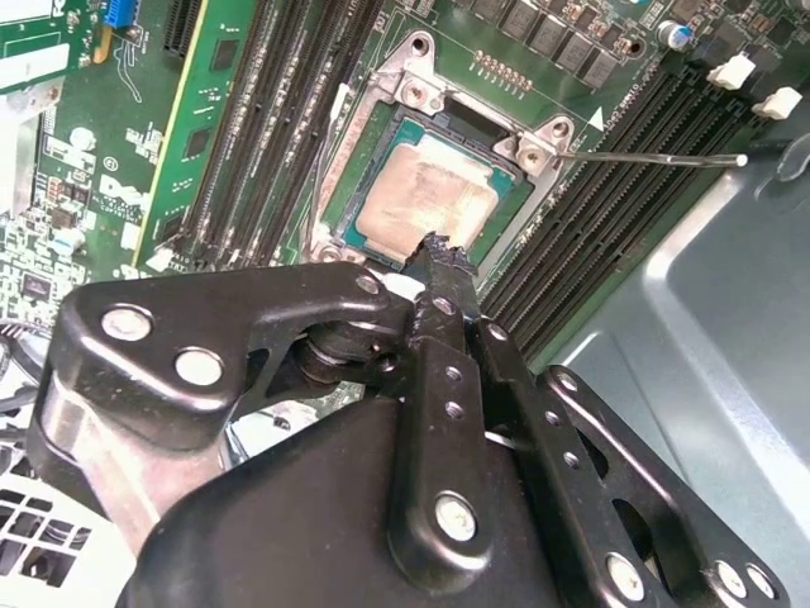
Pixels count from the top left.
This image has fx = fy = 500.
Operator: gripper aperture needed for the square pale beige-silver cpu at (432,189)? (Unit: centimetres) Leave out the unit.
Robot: 4
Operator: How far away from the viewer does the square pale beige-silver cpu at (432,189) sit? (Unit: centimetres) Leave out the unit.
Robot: 18
